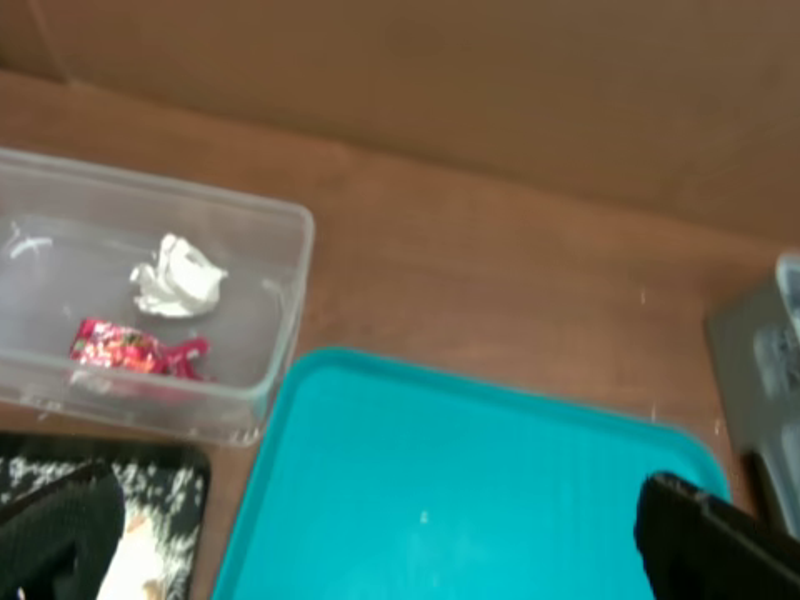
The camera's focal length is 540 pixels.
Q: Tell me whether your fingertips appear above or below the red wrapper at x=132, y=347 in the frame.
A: Below.
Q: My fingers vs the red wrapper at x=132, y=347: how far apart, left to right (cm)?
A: 22 cm to the left.
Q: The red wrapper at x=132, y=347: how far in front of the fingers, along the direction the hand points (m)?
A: Approx. 0.33 m.
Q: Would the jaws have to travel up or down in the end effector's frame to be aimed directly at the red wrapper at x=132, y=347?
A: Down.
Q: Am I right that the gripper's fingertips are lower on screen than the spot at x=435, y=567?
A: No.
